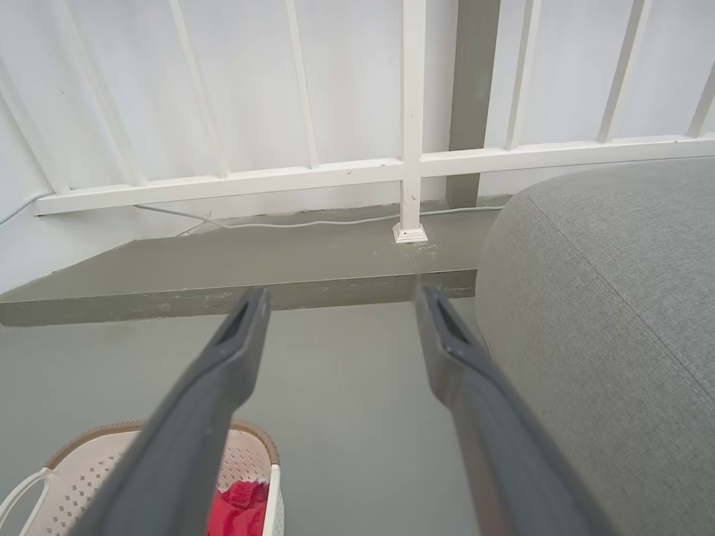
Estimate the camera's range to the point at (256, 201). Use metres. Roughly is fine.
About 1.01 metres.
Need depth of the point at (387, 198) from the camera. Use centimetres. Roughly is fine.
It's 102 centimetres away.
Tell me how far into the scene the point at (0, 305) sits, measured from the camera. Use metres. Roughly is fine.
The depth is 0.77 metres.
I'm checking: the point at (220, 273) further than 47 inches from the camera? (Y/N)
N
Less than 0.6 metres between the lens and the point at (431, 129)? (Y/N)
N
